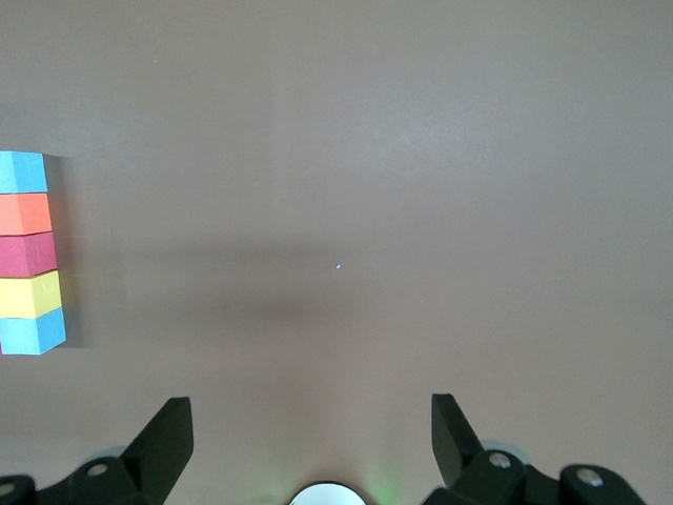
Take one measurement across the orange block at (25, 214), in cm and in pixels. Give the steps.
Actual size: about 5.9 cm
Endpoints: (25, 194), (25, 234)
Size in the image = 234 - 194 = 40 px
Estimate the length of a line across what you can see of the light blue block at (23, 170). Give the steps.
Actual size: about 5.7 cm
Endpoints: (23, 153), (23, 192)
Size in the image = 192 - 153 = 39 px
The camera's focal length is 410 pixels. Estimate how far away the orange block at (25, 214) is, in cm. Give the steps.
Distance from the camera = focal length * actual size / size in the image = 410 * 5.9 / 40 = 60.5 cm
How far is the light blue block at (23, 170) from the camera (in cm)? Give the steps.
Distance from the camera = focal length * actual size / size in the image = 410 * 5.7 / 39 = 59.9 cm
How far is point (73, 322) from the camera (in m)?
0.679
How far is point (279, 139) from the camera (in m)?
0.616
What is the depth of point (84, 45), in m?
0.596
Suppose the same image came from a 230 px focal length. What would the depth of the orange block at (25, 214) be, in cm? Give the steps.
Distance from the camera = focal length * actual size / size in the image = 230 * 5.9 / 40 = 33.9 cm
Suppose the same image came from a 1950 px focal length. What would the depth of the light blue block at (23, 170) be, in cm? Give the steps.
Distance from the camera = focal length * actual size / size in the image = 1950 * 5.7 / 39 = 285.0 cm
